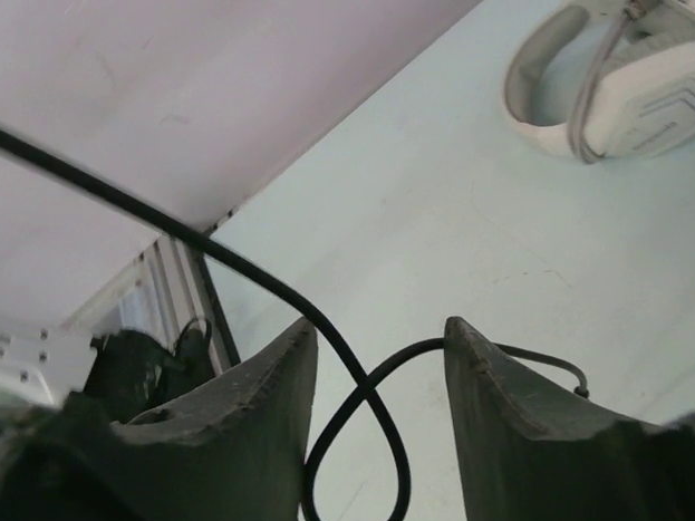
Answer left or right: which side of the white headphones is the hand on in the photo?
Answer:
Left
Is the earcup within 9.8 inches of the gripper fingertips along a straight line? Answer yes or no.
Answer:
No
